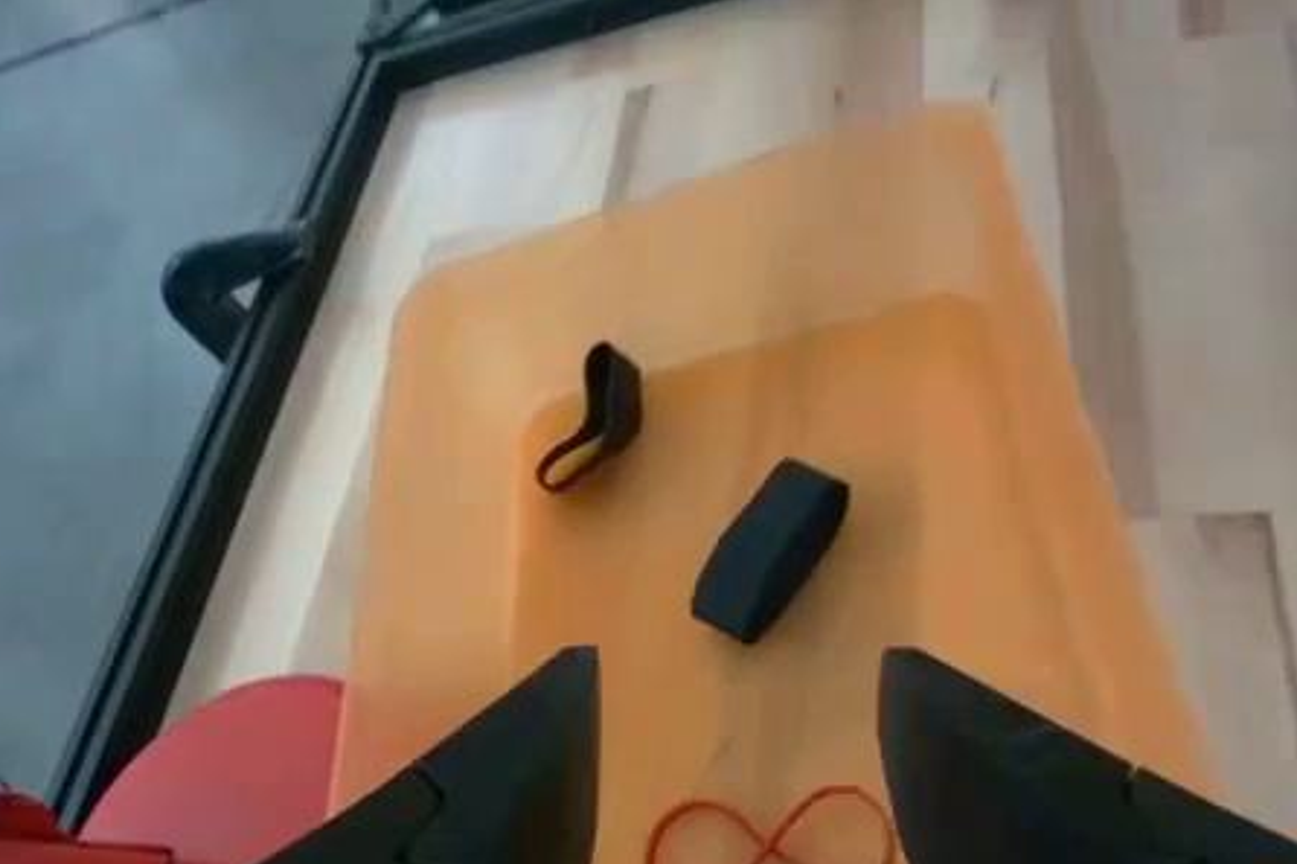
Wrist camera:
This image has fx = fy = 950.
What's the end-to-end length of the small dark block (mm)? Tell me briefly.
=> It comes to about 52 millimetres.
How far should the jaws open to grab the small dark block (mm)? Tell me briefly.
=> It measures about 26 millimetres.
